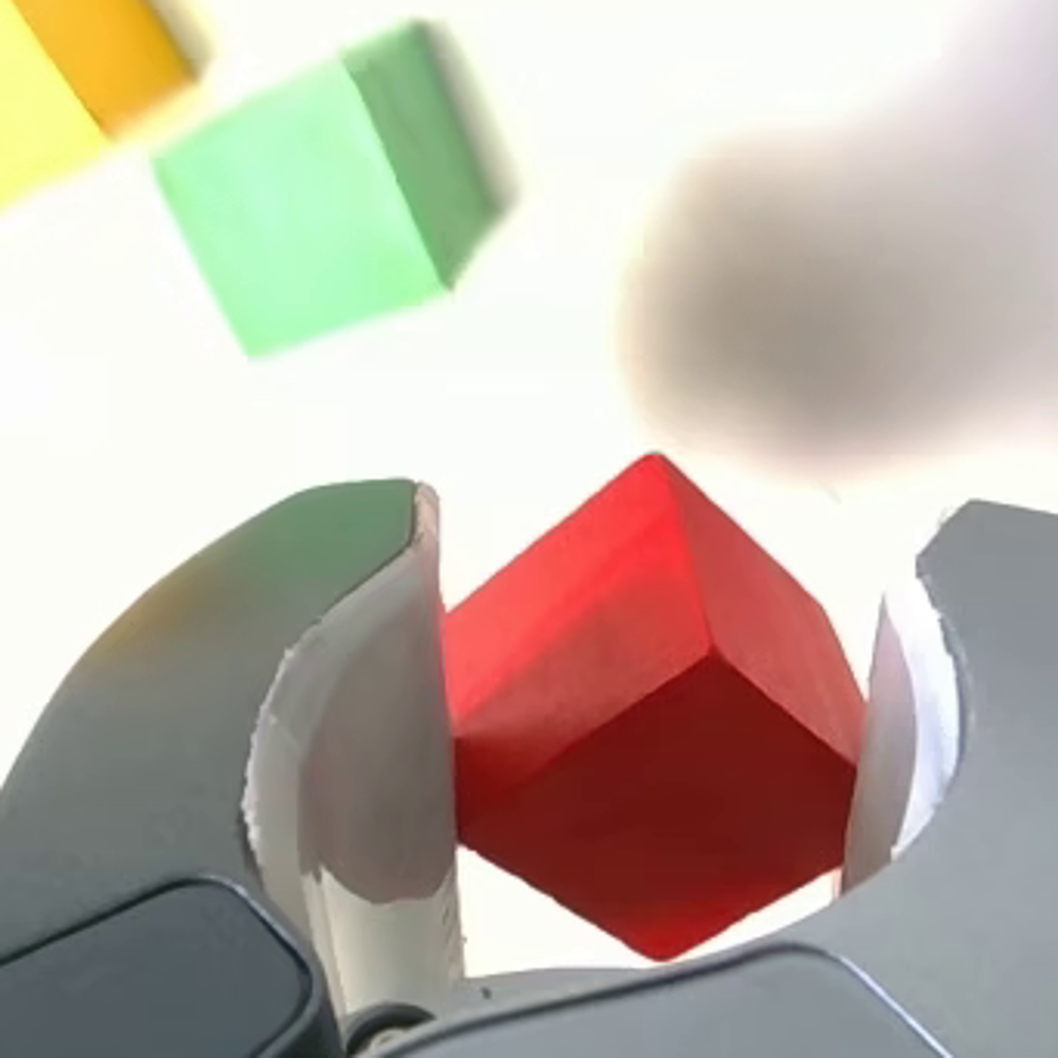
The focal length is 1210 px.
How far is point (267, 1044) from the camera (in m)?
0.065
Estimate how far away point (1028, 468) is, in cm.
22.7
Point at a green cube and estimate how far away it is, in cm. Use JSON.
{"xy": [329, 190], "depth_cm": 18.6}
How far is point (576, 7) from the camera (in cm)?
19.9
